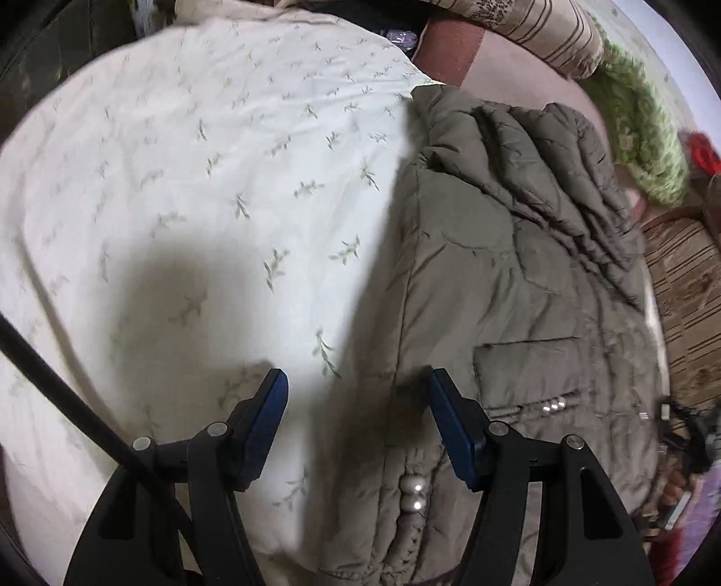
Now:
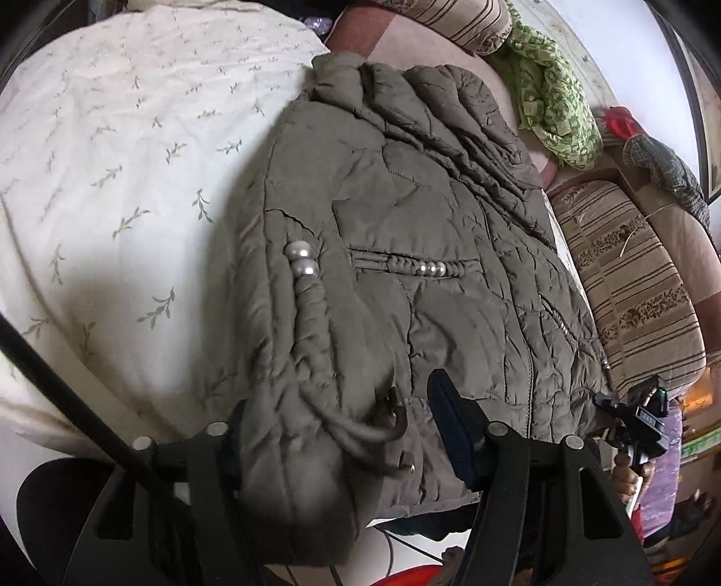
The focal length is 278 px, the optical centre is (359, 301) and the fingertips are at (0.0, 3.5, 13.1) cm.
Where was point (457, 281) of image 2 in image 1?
[571, 411]
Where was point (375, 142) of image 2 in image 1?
[507, 232]
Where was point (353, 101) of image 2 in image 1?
[480, 172]
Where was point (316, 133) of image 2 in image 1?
[456, 244]
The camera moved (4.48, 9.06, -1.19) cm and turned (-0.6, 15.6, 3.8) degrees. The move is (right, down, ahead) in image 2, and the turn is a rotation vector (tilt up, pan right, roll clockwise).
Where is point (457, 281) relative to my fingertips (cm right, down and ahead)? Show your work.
Match in image 1: (571, 411)
Lens distortion: too large to triangulate
Estimated depth ~ 20.8 cm
Right of the camera ~ 7.7 cm
Down from the camera ~ -1.6 cm
Offset = (right, down, depth) - fingertips = (7.7, -1.6, 20.8) - (0.0, 3.5, 13.1) = (7.7, -5.1, 7.7) cm
Between the fingers? no
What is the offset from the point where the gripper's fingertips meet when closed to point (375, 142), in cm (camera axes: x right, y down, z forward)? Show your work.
Match in image 1: (507, 232)
Lens distortion: too large to triangulate
Estimated depth ~ 23.7 cm
Right of the camera ~ 1.6 cm
Down from the camera ~ -15.4 cm
Offset = (right, down, depth) - fingertips = (1.6, -15.4, 23.7) - (0.0, 3.5, 13.1) = (1.6, -18.9, 10.6) cm
Between the fingers? no
